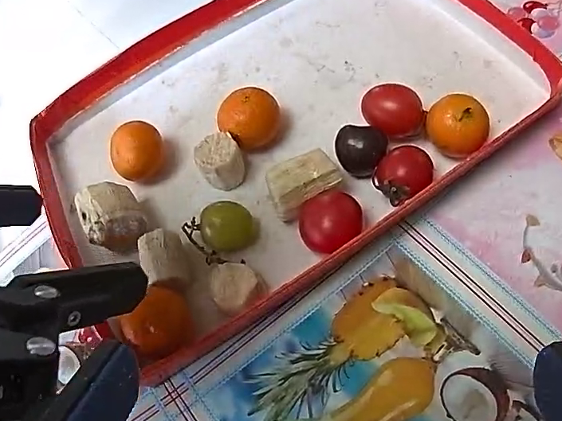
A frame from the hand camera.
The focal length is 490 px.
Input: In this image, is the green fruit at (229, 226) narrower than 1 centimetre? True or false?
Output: False
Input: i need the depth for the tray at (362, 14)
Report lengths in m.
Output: 0.334 metres
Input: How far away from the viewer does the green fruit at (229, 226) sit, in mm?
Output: 242 millimetres
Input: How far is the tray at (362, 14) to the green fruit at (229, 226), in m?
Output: 0.189 metres
